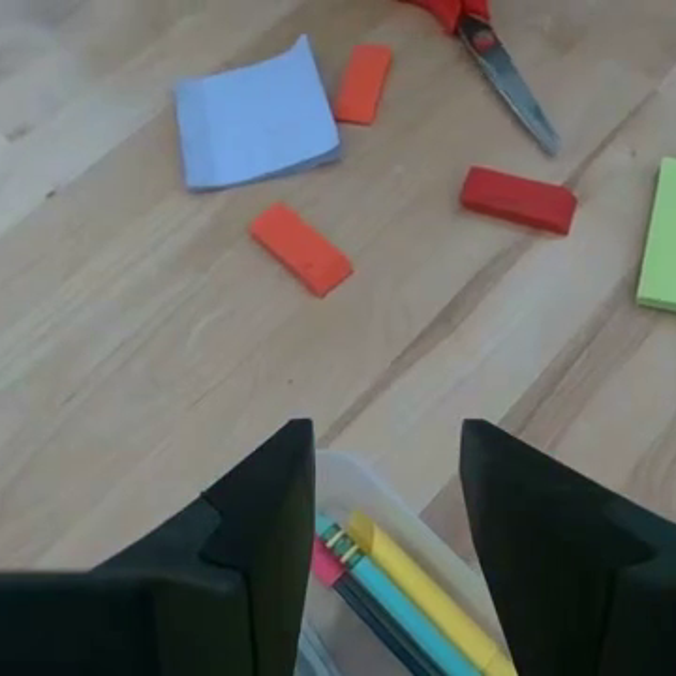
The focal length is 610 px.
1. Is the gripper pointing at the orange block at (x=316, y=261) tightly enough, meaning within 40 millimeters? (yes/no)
yes
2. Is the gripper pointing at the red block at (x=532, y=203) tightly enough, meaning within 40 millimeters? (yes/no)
no
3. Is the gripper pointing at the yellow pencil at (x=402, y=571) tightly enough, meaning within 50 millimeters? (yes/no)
no
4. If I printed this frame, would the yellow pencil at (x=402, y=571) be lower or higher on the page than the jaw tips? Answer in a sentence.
In the frame, the yellow pencil at (x=402, y=571) appears lower than the jaw tips.
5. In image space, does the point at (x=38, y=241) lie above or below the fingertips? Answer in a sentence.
In the frame, the point at (x=38, y=241) is above the fingertips.
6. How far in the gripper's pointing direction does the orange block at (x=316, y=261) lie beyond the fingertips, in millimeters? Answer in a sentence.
In the pointing direction, the distance still to close between the jaws and the orange block at (x=316, y=261) is 163 millimeters.
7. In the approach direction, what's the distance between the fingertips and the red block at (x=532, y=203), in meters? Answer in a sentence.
The forward distance from the fingertips along the tool axis to the red block at (x=532, y=203) is 0.175 meters.
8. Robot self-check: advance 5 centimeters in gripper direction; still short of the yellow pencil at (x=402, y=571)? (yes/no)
yes
